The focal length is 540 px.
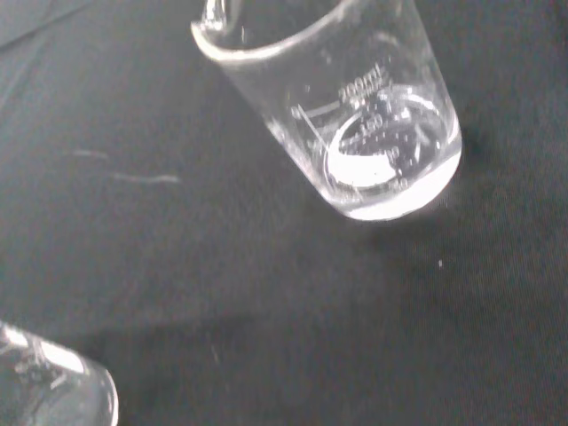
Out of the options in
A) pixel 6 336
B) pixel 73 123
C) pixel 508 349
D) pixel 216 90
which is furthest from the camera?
pixel 73 123

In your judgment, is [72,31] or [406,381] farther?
[72,31]

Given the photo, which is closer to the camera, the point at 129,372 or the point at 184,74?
the point at 129,372

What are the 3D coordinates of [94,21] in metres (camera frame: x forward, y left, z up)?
(0.498, 0.174, 0.175)

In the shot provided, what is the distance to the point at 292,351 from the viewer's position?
213mm

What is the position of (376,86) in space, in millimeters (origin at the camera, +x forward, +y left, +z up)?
(178, -30, 42)

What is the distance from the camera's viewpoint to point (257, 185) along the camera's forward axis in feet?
0.901

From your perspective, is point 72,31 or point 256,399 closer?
point 256,399

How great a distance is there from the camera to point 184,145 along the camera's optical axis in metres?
0.325

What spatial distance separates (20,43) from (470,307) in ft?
1.792

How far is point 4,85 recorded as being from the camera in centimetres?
52.2

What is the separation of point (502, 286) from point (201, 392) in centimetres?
12.4

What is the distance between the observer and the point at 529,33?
24.3 centimetres

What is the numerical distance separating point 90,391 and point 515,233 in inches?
7.09

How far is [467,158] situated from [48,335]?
0.228 metres

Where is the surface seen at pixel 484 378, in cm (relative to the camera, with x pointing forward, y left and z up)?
(17.4, -6.3, -5.2)

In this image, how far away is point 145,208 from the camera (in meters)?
0.310

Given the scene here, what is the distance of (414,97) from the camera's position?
19.1cm

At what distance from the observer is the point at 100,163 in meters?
0.360

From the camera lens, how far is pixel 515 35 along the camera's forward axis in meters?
0.246

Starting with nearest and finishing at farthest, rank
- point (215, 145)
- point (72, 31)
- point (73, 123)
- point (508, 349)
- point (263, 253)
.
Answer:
point (508, 349) → point (263, 253) → point (215, 145) → point (73, 123) → point (72, 31)

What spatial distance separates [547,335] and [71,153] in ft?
1.074

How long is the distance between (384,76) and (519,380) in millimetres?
104
